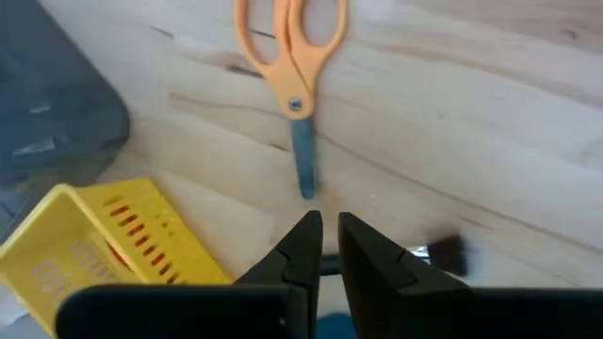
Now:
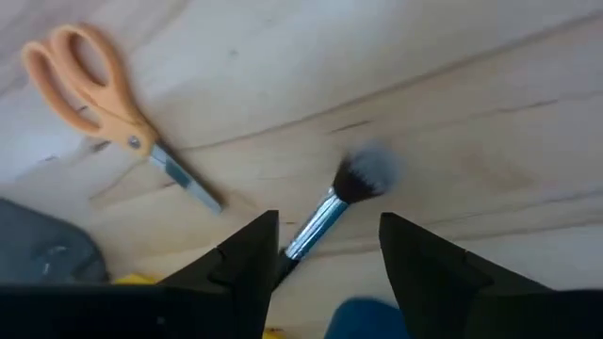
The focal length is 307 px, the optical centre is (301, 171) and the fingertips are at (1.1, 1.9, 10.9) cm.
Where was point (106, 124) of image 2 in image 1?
[278, 68]
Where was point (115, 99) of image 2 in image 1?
[315, 64]
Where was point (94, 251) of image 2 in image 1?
[125, 136]
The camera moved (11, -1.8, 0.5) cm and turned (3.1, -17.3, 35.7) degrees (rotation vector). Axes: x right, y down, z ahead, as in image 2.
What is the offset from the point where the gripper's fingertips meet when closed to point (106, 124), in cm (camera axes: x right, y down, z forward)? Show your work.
In image 1: (278, 68)
Lens distortion: small
Without the rotation = (278, 68) rotated by (-3.1, 17.3, -35.7) degrees = (315, 90)
Disparity in x = 315 − 106 = 209 px
Pixels from centre = 315 − 301 = 14 px
Depth = (focal length × move right − pixels from centre × move ahead) ÷ disparity = (307 × 11 − 14 × 0.5) ÷ 209 = (3377 − 7) ÷ 209 = 3370 ÷ 209 = 16.1 cm
Right of the camera = (x − centre x) × depth ÷ focal length = (106 − 301) × 16.1 ÷ 307 = -10.2 cm
Down from the camera = (y − centre y) × depth ÷ focal length = (124 − 171) × 16.1 ÷ 307 = -2.5 cm
From the fingertips = (right, down, depth) − fingertips = (-10.2, -2.5, 16.1) − (1.1, 1.9, 10.9) = (-11.3, -4.4, 5.2) cm
Between the fingers? no
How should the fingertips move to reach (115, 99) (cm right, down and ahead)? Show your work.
In image 1: (315, 64)
Lens distortion: small
Without the rotation = (315, 64) rotated by (-3.1, 17.3, -35.7) degrees = (342, 63)
Disparity in x = 342 − 115 = 227 px
Pixels from centre = 342 − 301 = 41 px
Depth = (focal length × move right − pixels from centre × move ahead) ÷ disparity = (307 × 11 − 41 × 0.5) ÷ 227 = (3377 − 20.5) ÷ 227 = 3356.5 ÷ 227 = 14.8 cm
Right of the camera = (x − centre x) × depth ÷ focal length = (115 − 301) × 14.8 ÷ 307 = -9.0 cm
Down from the camera = (y − centre y) × depth ÷ focal length = (99 − 171) × 14.8 ÷ 307 = -3.5 cm
From the fingertips = (right, down, depth) − fingertips = (-9.0, -3.5, 14.8) − (1.1, 1.9, 10.9) = (-10.1, -5.4, 3.9) cm
Between the fingers? no
